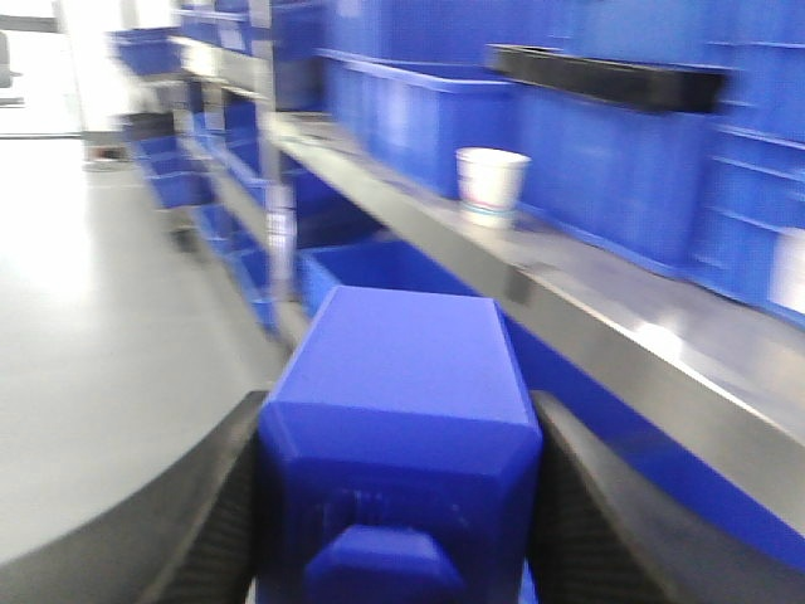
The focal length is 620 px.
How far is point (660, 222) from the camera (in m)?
0.681
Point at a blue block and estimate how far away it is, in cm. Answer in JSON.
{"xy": [398, 422], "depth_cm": 9.7}
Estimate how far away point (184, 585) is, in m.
0.073
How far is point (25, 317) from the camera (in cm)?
237.5
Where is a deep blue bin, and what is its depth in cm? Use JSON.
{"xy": [386, 264], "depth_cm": 174.6}
